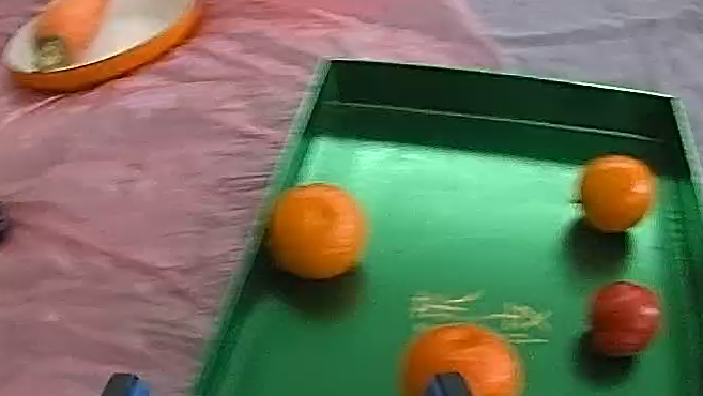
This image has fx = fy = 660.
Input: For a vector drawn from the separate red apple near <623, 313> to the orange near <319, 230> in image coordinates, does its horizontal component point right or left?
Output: left
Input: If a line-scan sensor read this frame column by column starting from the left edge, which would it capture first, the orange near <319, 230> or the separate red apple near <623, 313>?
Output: the orange
